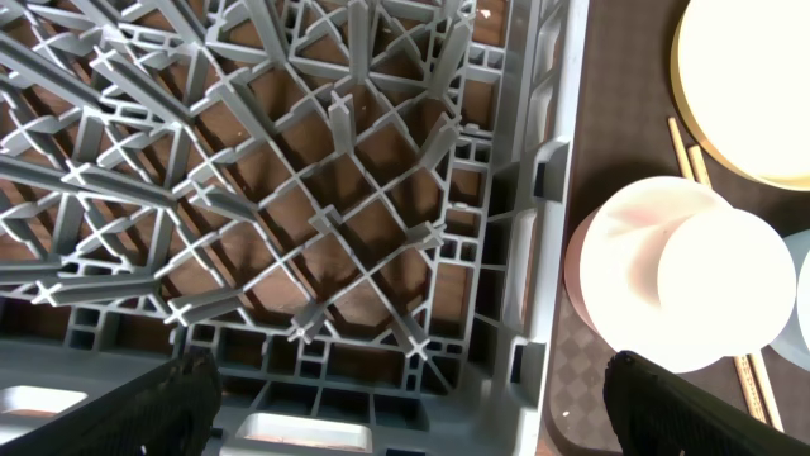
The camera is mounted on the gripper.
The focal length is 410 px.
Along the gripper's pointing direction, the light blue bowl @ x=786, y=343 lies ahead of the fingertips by 0.144 m.
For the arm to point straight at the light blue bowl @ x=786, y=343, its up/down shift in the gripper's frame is 0.120 m down.
